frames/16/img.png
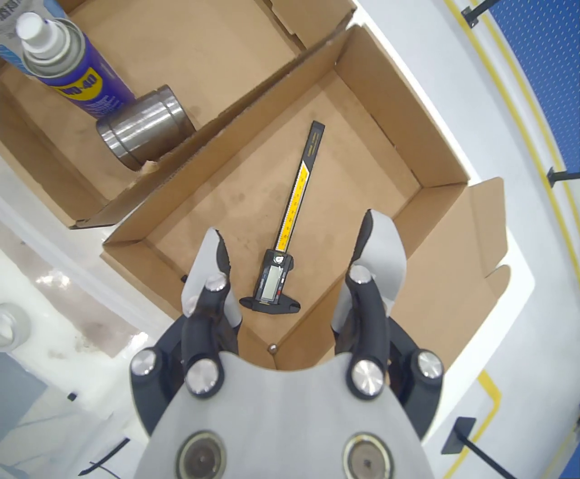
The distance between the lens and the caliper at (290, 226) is 255 millimeters.
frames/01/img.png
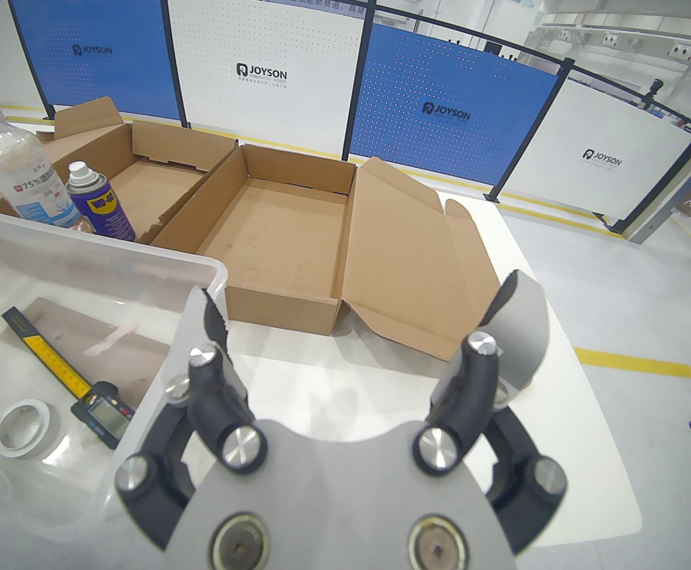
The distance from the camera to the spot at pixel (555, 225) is 2253 millimeters.
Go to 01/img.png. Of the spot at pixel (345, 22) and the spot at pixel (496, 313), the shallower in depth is the spot at pixel (496, 313).
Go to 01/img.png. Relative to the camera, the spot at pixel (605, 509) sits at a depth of 223 millimeters.
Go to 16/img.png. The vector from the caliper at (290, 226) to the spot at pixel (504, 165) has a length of 2065 millimeters.
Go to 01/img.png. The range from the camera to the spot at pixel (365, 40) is 1744 millimeters.
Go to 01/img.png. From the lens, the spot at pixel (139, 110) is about 2232 millimeters away.
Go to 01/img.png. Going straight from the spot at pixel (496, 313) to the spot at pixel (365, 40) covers 2349 millimeters.
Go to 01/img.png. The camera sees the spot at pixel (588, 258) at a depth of 1986 millimeters.
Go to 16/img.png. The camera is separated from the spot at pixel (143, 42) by 210 millimeters.
